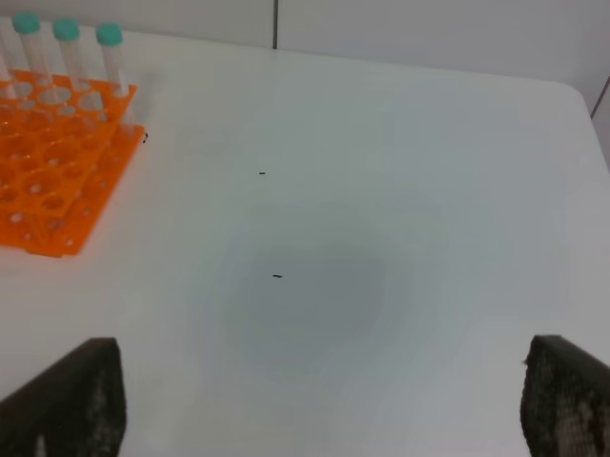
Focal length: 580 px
[request] between the rack seen at <47, 171> and the spot at <538, 103> which is further from camera
[reply] The spot at <538, 103>.
[request] Hey, which is nearer the camera, the spot at <116, 394> or the spot at <21, 132>?
[reply] The spot at <116, 394>.
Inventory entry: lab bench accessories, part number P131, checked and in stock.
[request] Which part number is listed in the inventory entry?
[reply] The part number listed is P131.
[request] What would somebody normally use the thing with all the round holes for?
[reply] Holding tubes upright
[request] Along the viewing direction, how far away is the spot at <419, 284>? Report lengths in centimeters. No need to be exact.
[reply] 49 cm.
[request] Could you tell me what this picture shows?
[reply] A mostly bare, pale tabletop with an orange rack of teal-capped tubes at the upper left and two dark gripper fingers at the lower corners.
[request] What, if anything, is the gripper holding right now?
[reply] Nothing
